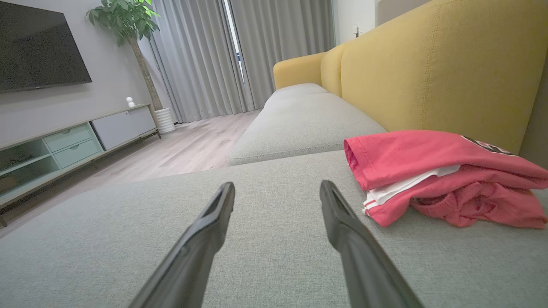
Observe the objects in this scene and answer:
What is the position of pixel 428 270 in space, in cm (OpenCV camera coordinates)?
(14.3, 9.3, 19.0)

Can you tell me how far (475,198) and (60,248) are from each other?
0.581 metres

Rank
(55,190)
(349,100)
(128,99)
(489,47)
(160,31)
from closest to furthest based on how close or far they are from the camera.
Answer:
(489,47) < (349,100) < (55,190) < (128,99) < (160,31)

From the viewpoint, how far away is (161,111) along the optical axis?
313.2cm

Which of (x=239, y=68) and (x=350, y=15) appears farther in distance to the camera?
(x=239, y=68)

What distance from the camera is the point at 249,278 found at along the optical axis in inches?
8.52

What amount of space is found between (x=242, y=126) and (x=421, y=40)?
7.675 feet

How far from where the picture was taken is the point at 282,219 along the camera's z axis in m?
0.281

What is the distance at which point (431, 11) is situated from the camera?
48.9cm

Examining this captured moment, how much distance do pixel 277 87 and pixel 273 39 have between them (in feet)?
3.596

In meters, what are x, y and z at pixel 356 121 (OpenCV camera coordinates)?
(0.290, -0.173, 0.739)

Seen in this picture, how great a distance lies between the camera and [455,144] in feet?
0.802

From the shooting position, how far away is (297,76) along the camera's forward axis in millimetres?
2638

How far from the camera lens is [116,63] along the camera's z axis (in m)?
2.771

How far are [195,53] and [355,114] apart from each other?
3578 millimetres

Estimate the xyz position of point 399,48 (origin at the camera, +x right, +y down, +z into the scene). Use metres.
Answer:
(0.364, -0.357, 0.603)

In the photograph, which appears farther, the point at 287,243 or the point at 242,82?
the point at 242,82

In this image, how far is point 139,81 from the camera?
3.160 meters

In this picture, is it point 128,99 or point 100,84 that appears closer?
point 100,84

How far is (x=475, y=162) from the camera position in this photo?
217 mm

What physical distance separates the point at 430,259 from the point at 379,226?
5.7 cm

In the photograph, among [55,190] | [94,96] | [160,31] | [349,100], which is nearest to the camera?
[349,100]

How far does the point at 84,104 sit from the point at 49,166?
37.63 inches
